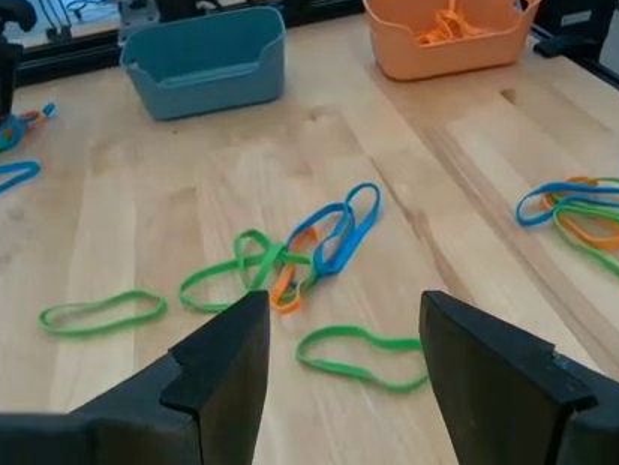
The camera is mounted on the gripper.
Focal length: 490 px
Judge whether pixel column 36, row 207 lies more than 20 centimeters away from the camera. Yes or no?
Yes
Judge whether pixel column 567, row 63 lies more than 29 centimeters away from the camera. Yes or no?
Yes
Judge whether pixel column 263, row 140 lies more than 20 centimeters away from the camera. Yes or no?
Yes
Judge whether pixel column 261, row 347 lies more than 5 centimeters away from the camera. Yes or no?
Yes
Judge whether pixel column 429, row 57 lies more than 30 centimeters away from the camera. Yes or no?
Yes
